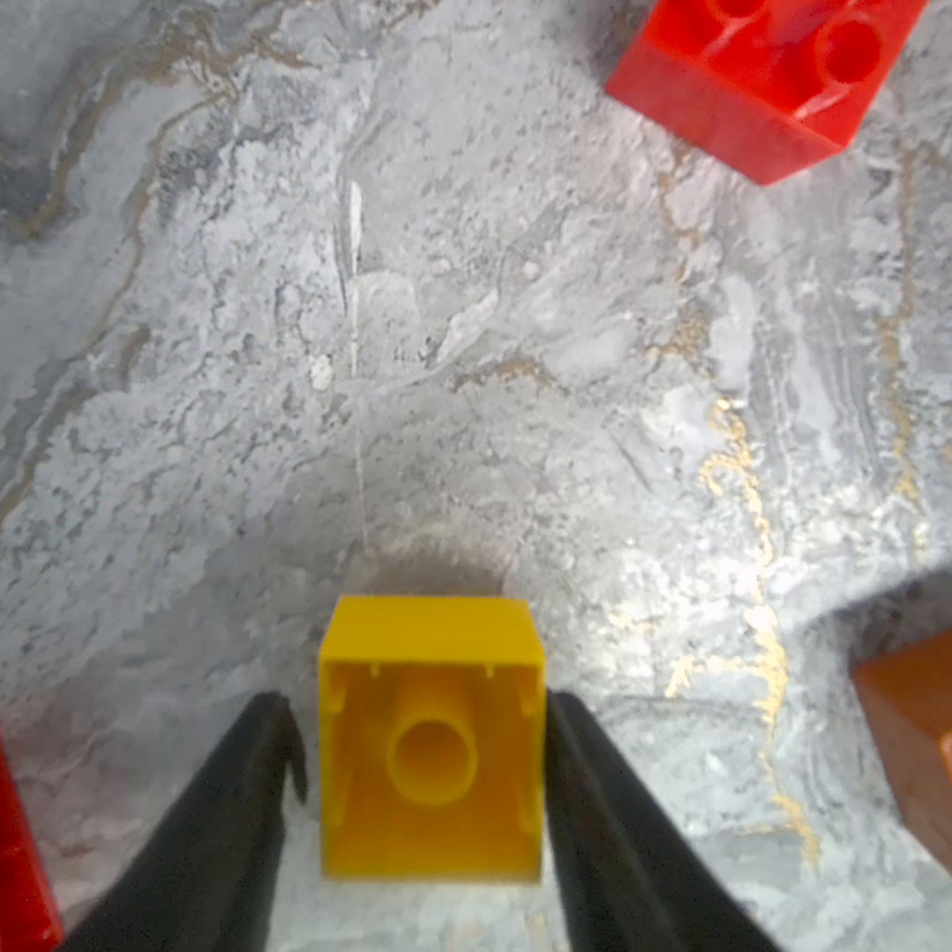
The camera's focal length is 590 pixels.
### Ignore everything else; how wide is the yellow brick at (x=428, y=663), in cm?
I'd say 3.1 centimeters.

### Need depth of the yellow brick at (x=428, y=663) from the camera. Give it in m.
0.083 meters.

